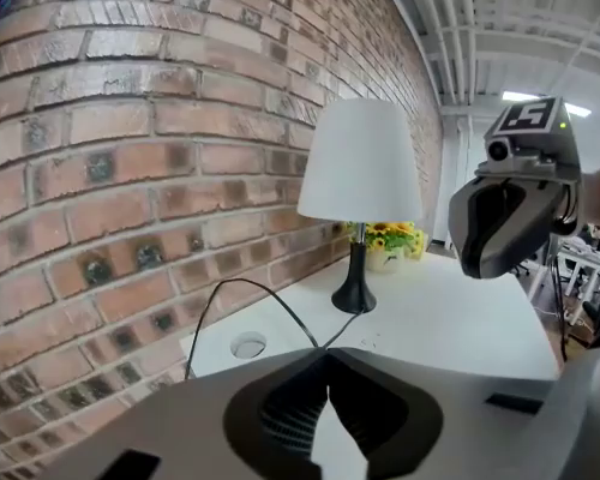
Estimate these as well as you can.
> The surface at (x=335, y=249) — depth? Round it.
56 cm
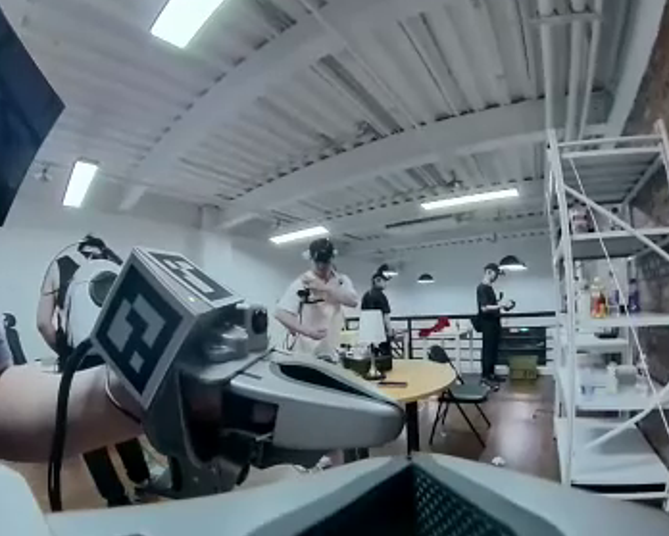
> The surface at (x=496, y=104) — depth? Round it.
222 cm
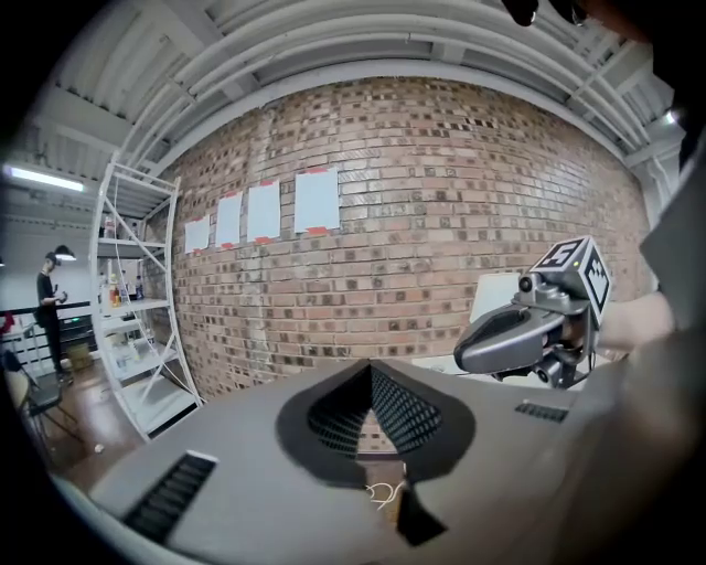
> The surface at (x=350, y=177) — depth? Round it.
68 cm
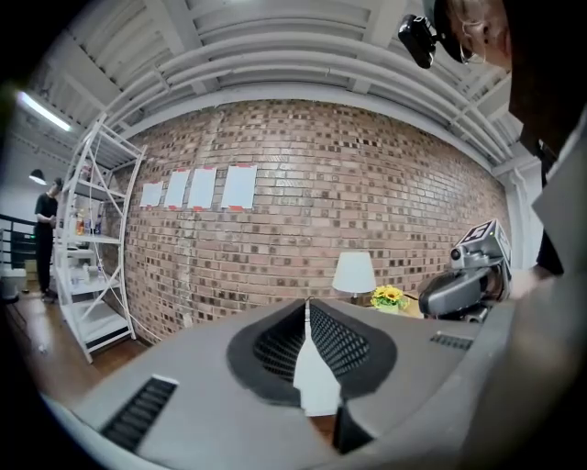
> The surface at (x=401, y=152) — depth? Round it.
90 cm
